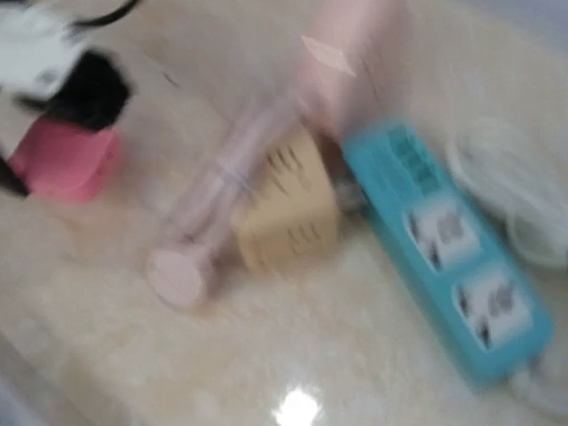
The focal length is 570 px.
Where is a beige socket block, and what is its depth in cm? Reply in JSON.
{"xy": [287, 223], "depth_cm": 30.4}
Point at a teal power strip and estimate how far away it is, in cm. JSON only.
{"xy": [469, 287], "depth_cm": 29.2}
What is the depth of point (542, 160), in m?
0.361
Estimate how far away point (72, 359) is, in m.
0.328
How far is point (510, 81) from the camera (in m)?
0.400
